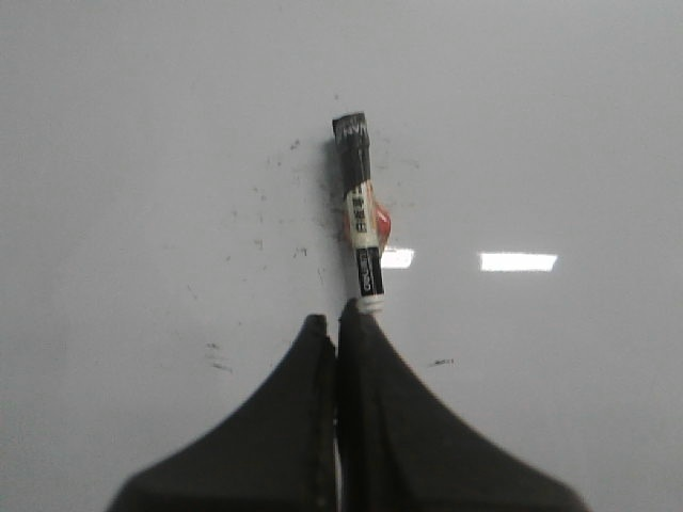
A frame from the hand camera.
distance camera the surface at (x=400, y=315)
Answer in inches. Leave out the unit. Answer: 12.9
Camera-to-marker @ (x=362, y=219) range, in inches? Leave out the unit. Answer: 12.0
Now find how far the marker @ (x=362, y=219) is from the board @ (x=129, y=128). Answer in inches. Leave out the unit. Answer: 6.1
